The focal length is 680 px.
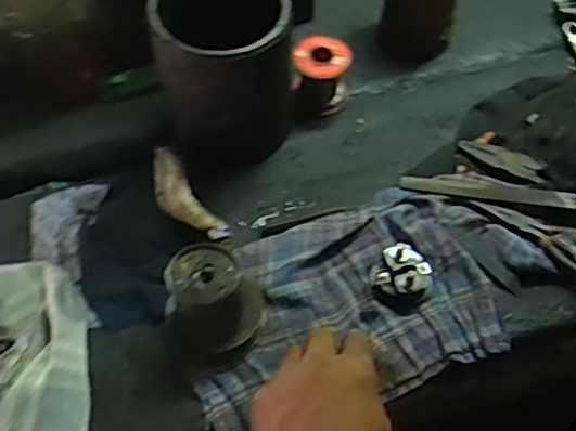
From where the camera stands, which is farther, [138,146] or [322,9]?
[322,9]

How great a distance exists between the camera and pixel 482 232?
56.2cm

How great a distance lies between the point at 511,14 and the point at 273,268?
41.1 cm

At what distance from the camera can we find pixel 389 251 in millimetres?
534

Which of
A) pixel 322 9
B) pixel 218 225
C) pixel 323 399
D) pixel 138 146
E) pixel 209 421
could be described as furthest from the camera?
pixel 322 9

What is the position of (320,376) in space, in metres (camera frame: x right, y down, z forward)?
(0.020, 0.101, 0.419)

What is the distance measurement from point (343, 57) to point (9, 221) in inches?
12.84

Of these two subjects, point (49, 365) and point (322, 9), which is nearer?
point (49, 365)

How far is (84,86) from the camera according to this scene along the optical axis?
0.70 metres

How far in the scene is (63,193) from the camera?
0.60 meters

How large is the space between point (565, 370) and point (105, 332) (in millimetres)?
385

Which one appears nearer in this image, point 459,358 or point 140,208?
point 459,358

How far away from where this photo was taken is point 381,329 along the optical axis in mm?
518

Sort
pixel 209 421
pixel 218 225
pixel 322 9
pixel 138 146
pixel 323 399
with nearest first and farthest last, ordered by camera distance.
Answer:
pixel 323 399
pixel 209 421
pixel 218 225
pixel 138 146
pixel 322 9

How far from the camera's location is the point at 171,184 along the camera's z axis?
22.16 inches

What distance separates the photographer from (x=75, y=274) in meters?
0.56

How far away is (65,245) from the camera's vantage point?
570 mm

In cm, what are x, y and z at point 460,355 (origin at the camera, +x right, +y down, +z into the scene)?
(13.1, 10.7, 50.1)

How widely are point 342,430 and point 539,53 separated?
1.624ft

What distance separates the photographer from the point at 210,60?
1.724 ft

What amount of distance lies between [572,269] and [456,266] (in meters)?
0.09

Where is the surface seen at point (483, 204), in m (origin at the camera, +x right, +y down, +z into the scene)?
(0.170, -0.010, 0.580)

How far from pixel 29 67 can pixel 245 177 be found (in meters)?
0.26
